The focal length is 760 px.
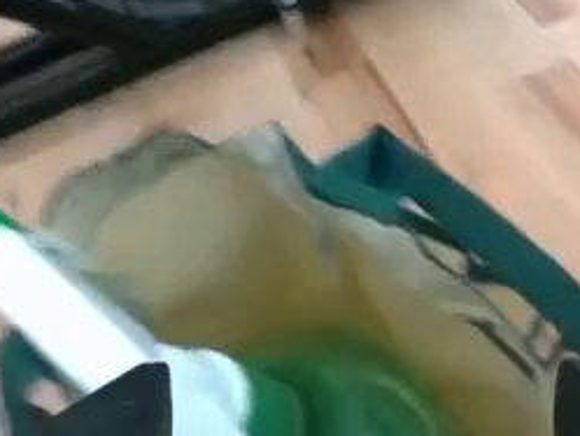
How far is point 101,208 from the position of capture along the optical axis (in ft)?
0.747

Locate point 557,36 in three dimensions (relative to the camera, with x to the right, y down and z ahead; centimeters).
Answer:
(14.9, -10.1, 42.5)

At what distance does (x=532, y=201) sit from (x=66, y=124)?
0.292 m

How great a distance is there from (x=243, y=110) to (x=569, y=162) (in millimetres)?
187

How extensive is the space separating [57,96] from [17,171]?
0.055 metres

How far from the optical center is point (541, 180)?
1.208ft

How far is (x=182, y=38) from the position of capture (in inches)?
19.12

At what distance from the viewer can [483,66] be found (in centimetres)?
42.6

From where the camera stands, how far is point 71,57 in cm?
50.6

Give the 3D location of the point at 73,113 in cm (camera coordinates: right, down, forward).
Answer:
(-14.0, -6.7, 49.4)

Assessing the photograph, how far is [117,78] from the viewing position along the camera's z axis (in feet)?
1.608

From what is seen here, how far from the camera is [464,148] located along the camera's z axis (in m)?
0.393

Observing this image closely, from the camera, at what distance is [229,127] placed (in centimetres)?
44.7

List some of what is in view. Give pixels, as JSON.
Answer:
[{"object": "green spray bottle", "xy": [117, 364]}]
